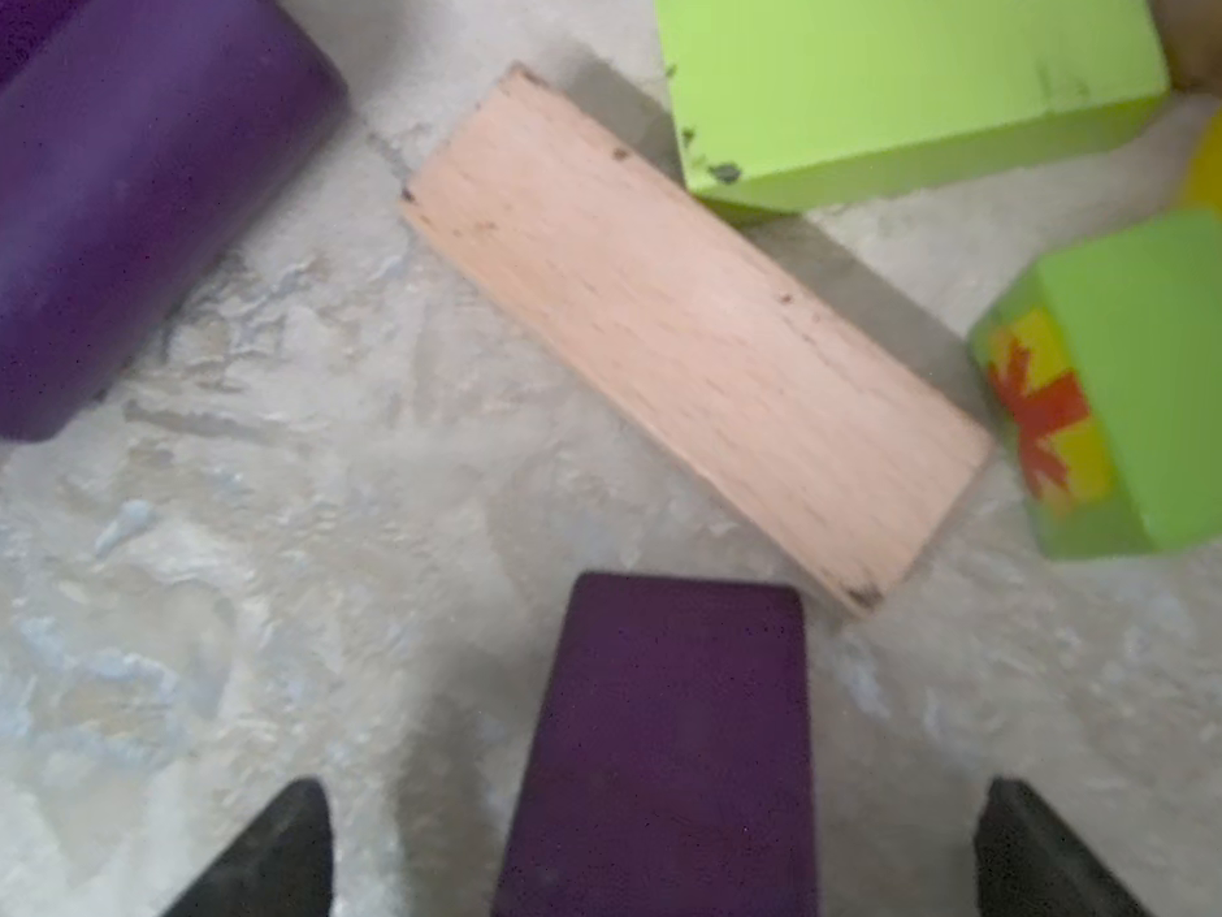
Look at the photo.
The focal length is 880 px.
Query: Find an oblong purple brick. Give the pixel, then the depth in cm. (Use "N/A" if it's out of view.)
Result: x=658, y=872, 8 centimetres
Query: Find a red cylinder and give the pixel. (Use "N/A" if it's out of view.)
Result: N/A
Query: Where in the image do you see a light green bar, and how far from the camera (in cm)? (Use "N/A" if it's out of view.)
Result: x=900, y=48, 11 centimetres
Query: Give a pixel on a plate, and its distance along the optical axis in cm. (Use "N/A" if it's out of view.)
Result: N/A
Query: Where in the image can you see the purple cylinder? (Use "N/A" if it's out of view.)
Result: x=72, y=184
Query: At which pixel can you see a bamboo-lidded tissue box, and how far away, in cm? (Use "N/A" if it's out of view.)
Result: N/A
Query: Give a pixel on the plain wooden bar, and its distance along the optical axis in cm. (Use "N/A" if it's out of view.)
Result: x=693, y=331, 10 centimetres
